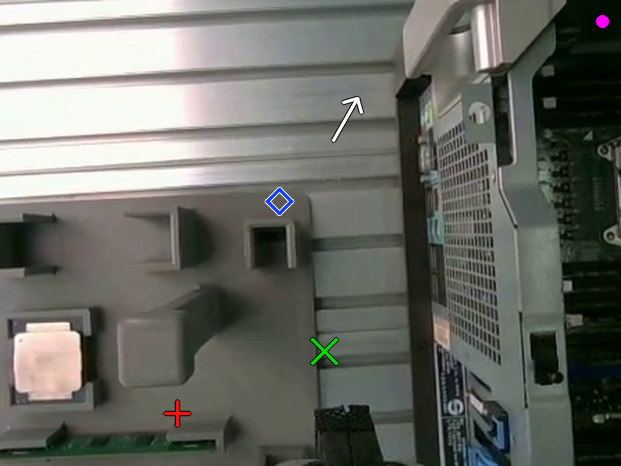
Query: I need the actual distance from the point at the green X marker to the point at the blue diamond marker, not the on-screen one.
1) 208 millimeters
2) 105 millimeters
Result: 2
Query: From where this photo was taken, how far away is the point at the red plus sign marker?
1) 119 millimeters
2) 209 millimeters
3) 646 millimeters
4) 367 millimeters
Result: 4
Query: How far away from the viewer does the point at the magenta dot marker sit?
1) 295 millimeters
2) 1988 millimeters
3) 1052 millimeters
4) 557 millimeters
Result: 1
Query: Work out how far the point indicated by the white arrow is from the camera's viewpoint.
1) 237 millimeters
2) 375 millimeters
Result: 2
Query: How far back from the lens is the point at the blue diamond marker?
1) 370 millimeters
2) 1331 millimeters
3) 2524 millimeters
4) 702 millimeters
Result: 1
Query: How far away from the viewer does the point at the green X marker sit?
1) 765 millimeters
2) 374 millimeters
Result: 2
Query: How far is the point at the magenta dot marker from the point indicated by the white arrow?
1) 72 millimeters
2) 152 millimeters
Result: 2
